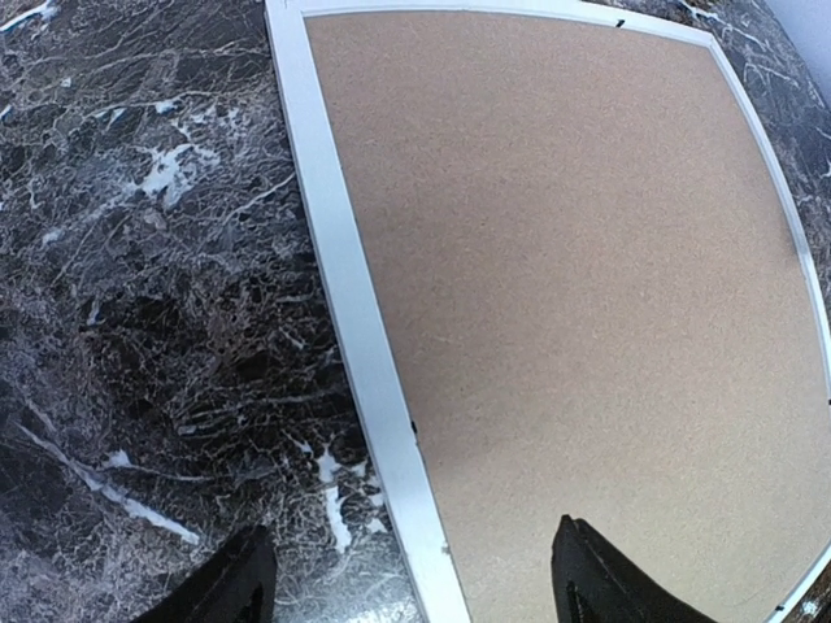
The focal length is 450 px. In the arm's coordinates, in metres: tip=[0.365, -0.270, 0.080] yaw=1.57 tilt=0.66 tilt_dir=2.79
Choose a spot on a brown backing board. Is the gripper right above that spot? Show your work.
Brown backing board: pixel (584, 265)
Where the gripper would land: (368, 494)
Offset right in the picture ≈ 0.092 m
Offset up in the picture ≈ 0.089 m
Picture right, in the arm's axes = (cos(yaw), sin(yaw)) = (cos(1.57), sin(1.57)) = (0.001, 1.000)
Picture up, in the arm's axes = (-sin(yaw), cos(yaw)) = (-1.000, 0.001)
Move = offset right * picture right + offset up * picture up = 0.092 * (0.001, 1.000) + 0.089 * (-1.000, 0.001) = (-0.089, 0.092) m
Goal = tip + move = (0.365, -0.270) + (-0.089, 0.092) = (0.276, -0.178) m
Length of the move = sqrt((-0.089)^2 + 0.092^2) = 0.128 m
Lined up (within 0.02 m)? 0.128 >= 0.02, so no
